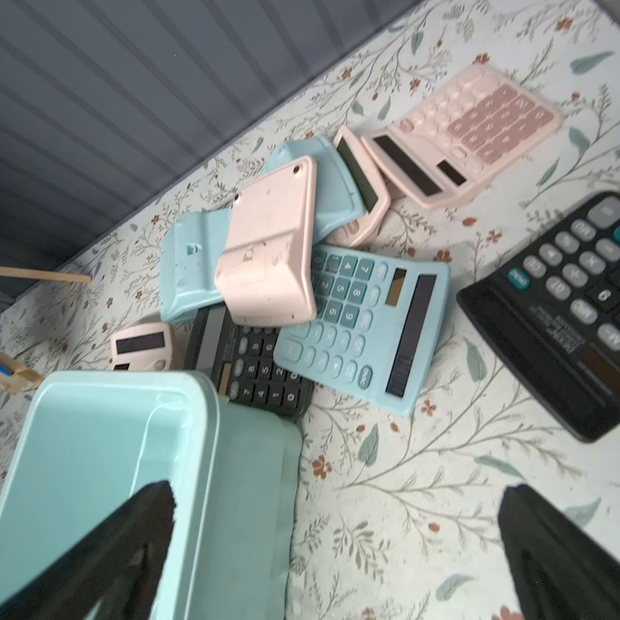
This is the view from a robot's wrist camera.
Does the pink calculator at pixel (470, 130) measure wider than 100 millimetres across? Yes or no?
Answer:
Yes.
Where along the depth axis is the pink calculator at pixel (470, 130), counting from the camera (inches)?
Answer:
12.7 inches or so.
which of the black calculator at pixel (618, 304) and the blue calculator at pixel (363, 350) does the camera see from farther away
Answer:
The blue calculator is farther.
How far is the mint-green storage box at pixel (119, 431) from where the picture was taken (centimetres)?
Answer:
Approximately 34.9 centimetres.
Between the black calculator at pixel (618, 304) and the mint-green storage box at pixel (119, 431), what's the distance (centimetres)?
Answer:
I'd say 44.1 centimetres.
